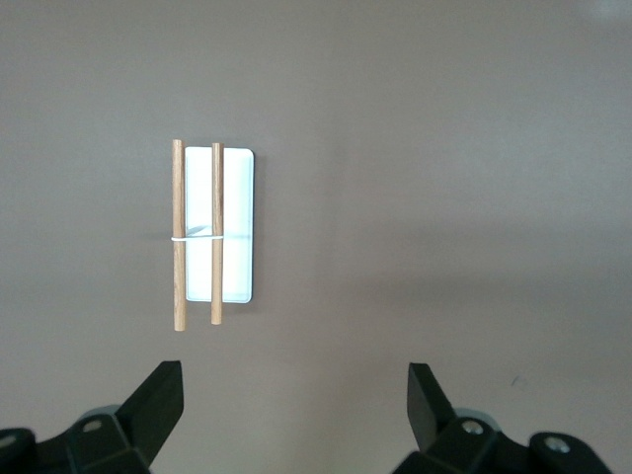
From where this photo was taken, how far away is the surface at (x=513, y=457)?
It's 10.1cm away.
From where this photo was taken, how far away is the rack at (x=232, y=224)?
It's 59.5cm away.
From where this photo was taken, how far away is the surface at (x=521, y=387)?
It's 64.4cm away.
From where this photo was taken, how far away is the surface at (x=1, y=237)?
It's 60.1cm away.
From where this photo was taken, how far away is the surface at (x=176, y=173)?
It's 46.0cm away.
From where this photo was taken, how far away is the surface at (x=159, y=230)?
It's 60.3cm away.
